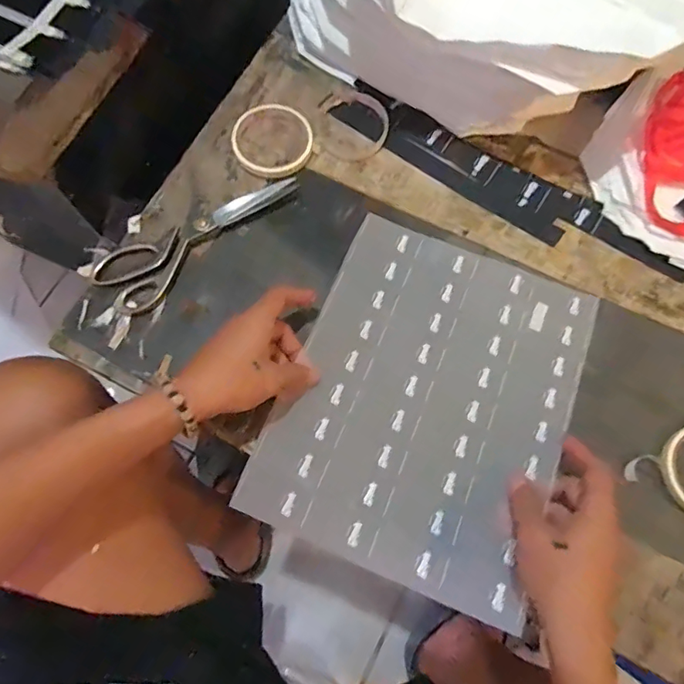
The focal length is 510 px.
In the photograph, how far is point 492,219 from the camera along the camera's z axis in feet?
1.813

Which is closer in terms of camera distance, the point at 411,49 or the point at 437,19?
the point at 437,19

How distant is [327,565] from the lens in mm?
797

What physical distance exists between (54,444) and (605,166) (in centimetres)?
58.9

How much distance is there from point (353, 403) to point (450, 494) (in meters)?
0.119

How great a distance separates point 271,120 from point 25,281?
0.635m

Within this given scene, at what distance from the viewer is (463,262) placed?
0.532 metres

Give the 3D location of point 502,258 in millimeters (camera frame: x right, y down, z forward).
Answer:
(171, -89, 537)

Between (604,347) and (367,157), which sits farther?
(367,157)

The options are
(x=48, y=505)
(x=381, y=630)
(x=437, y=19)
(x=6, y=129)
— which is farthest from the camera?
(x=381, y=630)

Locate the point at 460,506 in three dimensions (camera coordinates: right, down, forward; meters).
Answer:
(0.103, 0.144, 0.441)

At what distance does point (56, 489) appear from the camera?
1.139 feet

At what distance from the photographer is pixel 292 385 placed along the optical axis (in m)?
0.465

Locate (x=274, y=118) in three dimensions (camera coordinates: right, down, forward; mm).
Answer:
(-77, -254, 575)

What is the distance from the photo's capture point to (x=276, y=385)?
0.421m

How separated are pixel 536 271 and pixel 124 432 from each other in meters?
0.421

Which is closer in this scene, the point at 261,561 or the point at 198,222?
the point at 198,222

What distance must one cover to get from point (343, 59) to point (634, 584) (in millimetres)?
607

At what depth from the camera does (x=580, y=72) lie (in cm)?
45.9

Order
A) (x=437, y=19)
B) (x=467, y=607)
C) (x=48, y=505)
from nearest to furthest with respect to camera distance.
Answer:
1. (x=48, y=505)
2. (x=467, y=607)
3. (x=437, y=19)

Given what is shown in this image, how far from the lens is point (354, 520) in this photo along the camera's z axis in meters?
0.441

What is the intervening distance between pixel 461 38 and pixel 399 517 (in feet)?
1.444

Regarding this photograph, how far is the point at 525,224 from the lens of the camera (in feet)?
1.805
